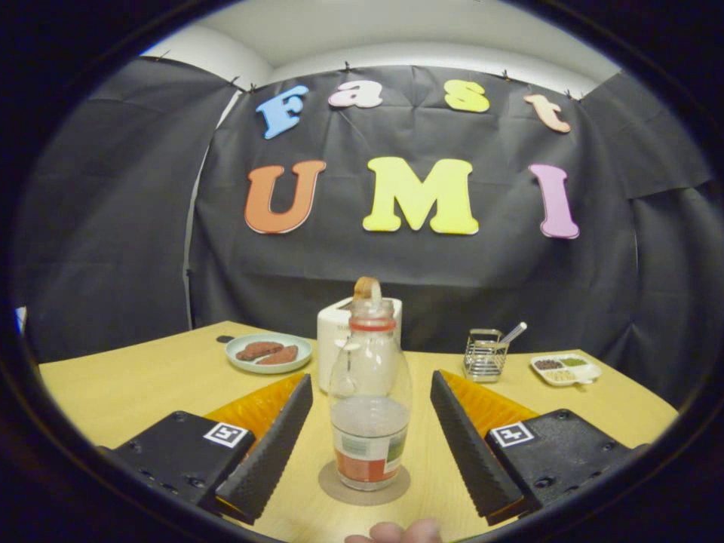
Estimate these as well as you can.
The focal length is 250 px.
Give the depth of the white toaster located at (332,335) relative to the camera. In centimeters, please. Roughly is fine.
Looks like 35 cm.
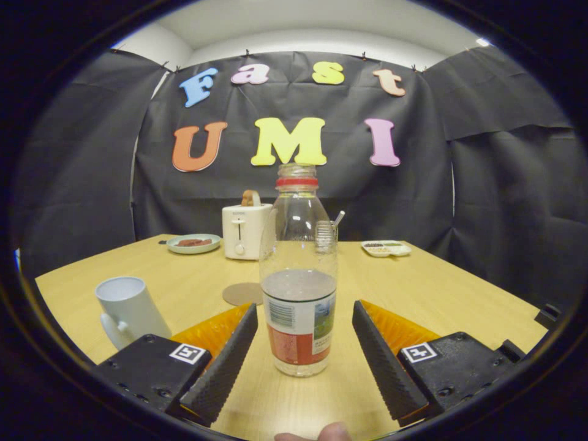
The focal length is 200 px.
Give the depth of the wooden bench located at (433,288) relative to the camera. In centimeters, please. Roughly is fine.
Looks like 31 cm.
